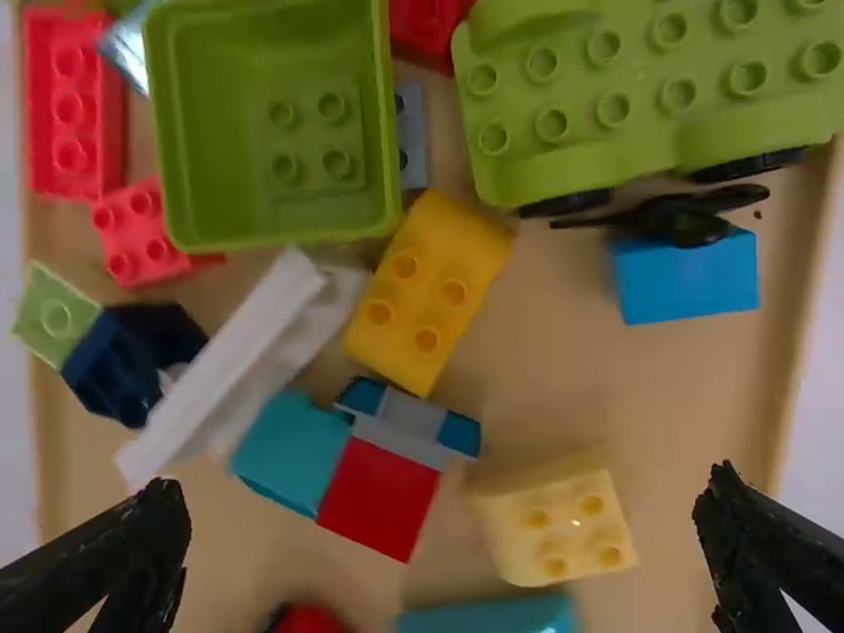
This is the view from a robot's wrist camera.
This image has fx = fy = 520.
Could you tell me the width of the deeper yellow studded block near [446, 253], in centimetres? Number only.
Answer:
3.2
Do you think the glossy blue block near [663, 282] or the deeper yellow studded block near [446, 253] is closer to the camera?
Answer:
glossy blue block
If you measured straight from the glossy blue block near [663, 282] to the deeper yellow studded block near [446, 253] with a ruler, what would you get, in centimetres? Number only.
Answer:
6.0
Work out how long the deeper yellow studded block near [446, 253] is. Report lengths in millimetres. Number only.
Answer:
59
